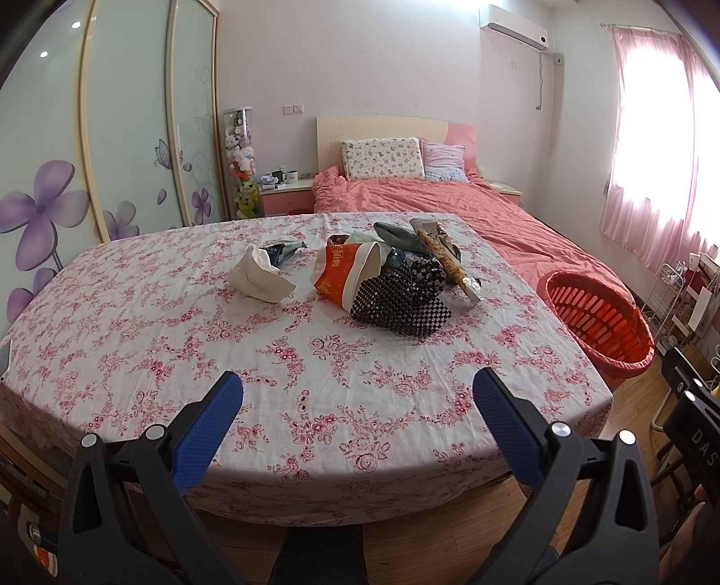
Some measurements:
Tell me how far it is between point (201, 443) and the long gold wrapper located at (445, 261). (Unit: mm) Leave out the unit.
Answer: 338
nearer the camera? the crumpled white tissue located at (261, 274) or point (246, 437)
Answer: point (246, 437)
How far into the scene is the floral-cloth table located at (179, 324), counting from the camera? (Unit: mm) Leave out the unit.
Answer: 317
